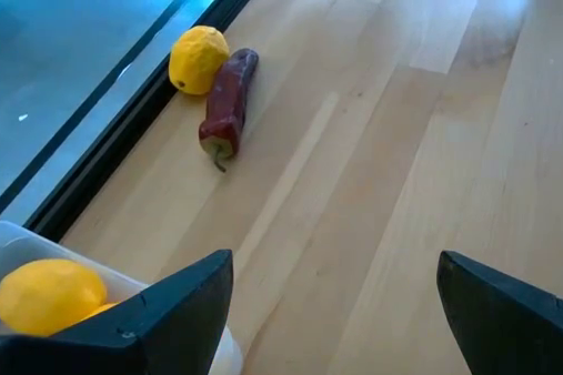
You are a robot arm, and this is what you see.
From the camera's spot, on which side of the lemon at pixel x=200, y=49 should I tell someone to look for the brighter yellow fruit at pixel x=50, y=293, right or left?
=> left
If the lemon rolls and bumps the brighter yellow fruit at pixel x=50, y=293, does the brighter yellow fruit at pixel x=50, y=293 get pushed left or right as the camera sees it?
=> left
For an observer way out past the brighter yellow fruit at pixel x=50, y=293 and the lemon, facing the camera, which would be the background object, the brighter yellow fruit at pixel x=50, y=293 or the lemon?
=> the brighter yellow fruit
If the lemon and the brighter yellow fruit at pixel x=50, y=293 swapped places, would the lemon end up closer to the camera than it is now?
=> yes
